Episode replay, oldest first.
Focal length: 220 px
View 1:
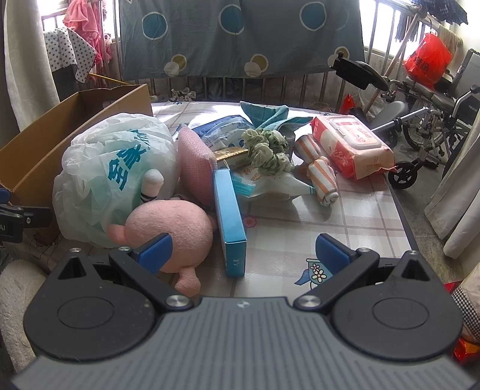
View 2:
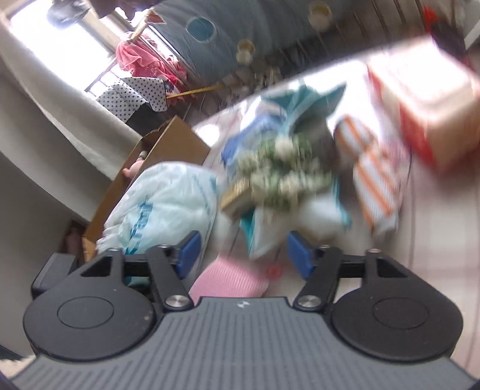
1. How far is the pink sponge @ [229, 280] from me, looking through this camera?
22.5cm.
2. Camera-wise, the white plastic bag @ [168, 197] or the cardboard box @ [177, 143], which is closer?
The white plastic bag.
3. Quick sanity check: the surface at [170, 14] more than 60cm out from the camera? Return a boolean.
True
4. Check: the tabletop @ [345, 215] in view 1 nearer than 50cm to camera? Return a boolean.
True
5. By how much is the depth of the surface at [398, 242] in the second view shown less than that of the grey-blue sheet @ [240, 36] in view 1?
108.0cm.
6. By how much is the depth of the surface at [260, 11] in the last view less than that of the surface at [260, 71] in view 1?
33.4cm.
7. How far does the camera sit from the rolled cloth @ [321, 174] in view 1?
32.9cm.
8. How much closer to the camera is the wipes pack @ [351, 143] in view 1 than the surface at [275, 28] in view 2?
78.9cm.
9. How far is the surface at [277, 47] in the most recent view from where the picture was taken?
128.7cm.
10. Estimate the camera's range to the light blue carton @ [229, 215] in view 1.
22.2cm.
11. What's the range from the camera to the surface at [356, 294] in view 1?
5.8cm.
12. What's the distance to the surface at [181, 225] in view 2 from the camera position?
27.4cm.
